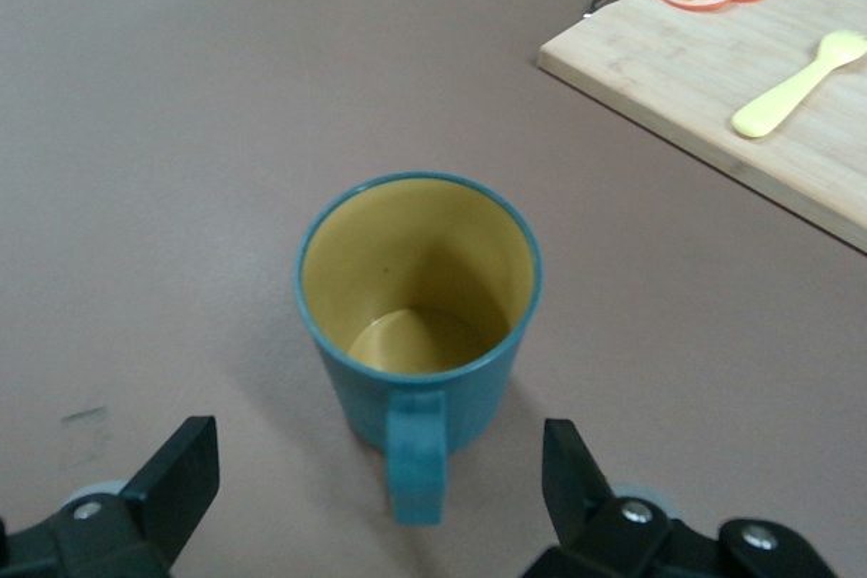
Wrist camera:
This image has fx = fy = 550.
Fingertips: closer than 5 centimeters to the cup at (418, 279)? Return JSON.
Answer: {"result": false}
